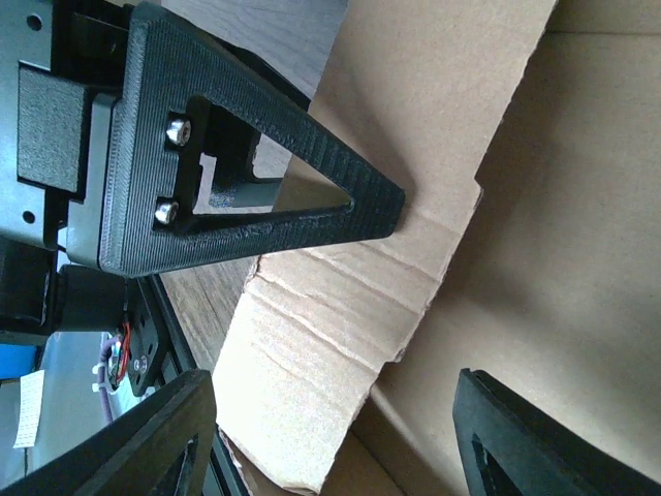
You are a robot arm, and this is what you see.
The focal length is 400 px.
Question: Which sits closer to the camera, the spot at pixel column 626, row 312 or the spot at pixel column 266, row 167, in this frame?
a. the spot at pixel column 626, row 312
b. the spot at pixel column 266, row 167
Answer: a. the spot at pixel column 626, row 312

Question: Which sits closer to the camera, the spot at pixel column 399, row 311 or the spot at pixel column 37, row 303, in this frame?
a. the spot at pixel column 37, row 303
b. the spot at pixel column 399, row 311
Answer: b. the spot at pixel column 399, row 311

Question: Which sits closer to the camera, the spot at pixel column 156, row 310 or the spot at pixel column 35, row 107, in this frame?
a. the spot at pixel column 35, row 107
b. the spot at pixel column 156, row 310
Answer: a. the spot at pixel column 35, row 107

